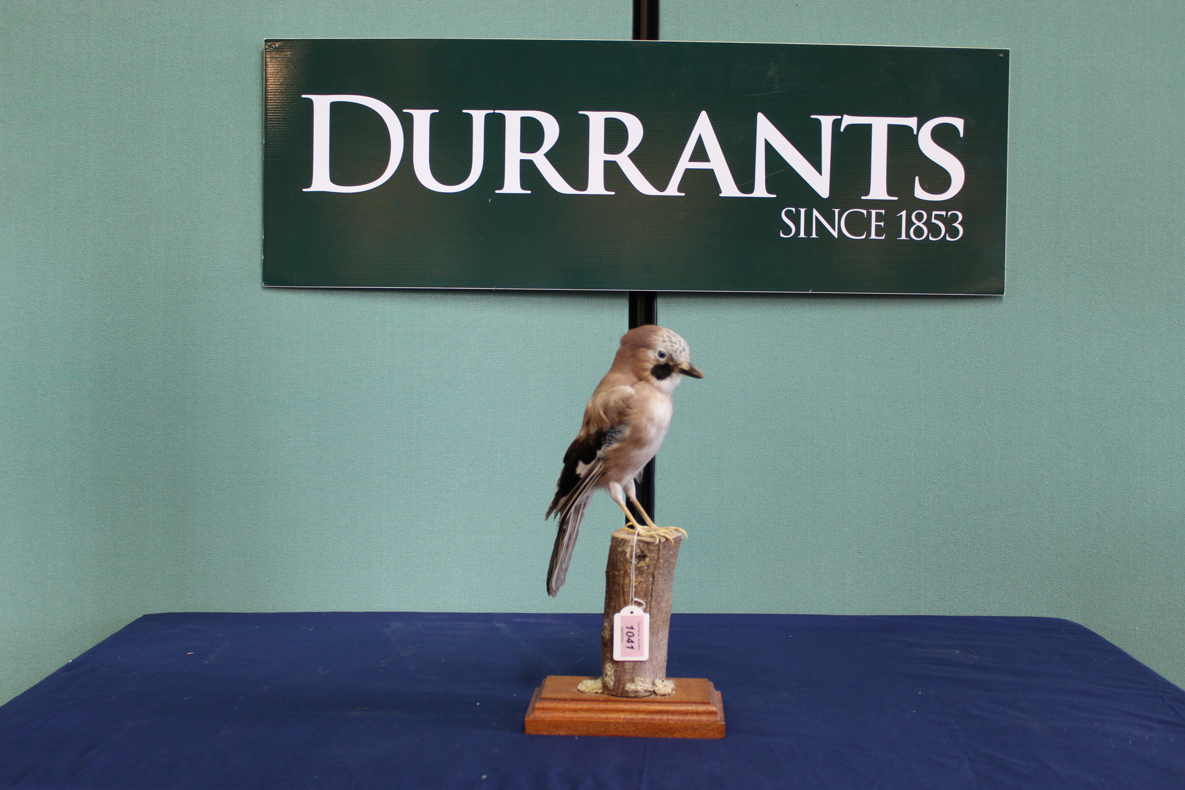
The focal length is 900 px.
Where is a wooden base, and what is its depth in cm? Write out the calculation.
Location: (625, 711)
Endpoints: (527, 711), (722, 713)
Apparent size = √((722 - 527)² + (713 - 711)²) = 195 px
Actual size ≈ 19.8 cm
Distance from the camera = focal length × actual size / apparent size = 900 × 19.8 / 195 = 91.4 cm
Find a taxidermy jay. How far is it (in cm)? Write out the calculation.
Location: (619, 437)
Endpoints: (547, 594), (666, 331)
Apparent size = √((666 - 547)² + (594 - 331)²) = 289 px
Actual size ≈ 30.0 cm
Distance from the camera = focal length × actual size / apparent size = 900 × 30.0 / 289 = 93.4 cm
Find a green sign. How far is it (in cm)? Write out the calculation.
Location: (637, 163)
Endpoints: (269, 163), (1004, 169)
Apparent size = √((1004 - 269)² + (169 - 163)²) = 735 px
Actual size ≈ 102.7 cm
Distance from the camera = focal length × actual size / apparent size = 900 × 102.7 / 735 = 125.8 cm
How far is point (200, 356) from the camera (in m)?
1.292
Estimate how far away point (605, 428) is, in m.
0.929
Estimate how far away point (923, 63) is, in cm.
125.3
